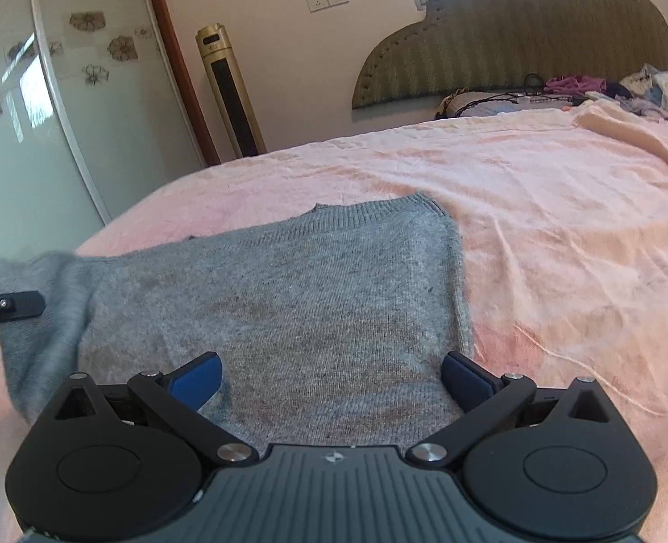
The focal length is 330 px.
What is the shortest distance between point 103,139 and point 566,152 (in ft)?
4.22

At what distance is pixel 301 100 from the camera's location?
132.8cm

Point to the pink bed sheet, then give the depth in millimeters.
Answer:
(538, 228), 205 millimeters

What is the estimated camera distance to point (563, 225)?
0.656 feet

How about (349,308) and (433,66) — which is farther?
(433,66)

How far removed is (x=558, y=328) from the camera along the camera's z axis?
13.6 centimetres

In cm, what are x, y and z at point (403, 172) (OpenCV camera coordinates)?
(8.2, -11.7, 37.6)

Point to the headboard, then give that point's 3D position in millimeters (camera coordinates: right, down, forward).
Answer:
[516, 54], at (761, -915, 1016)

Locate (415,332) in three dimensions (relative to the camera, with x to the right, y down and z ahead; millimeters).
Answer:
(39, 29, 154)

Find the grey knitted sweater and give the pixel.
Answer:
(283,300)

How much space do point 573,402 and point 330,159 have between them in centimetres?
50.8

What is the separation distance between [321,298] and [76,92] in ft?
4.03

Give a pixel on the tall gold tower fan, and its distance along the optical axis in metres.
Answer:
[230, 90], 1.134 metres

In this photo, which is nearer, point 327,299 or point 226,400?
point 226,400

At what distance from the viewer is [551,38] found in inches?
36.14

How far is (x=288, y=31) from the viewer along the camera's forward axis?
115.2cm

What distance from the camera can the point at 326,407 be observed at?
0.13 meters

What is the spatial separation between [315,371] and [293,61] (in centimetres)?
145.9

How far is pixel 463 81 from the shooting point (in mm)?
1142

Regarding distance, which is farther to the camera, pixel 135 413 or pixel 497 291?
pixel 497 291

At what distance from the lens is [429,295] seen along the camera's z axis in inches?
6.95
